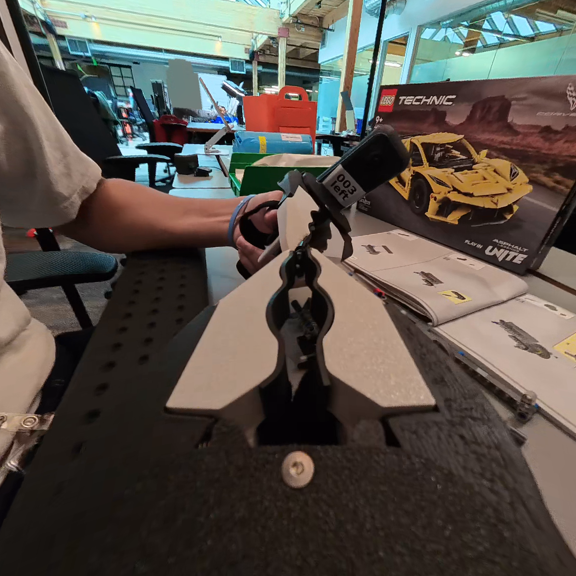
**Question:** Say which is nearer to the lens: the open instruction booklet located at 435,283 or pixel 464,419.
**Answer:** pixel 464,419

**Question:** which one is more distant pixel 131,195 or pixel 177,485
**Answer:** pixel 131,195

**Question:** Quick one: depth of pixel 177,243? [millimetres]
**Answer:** 374mm

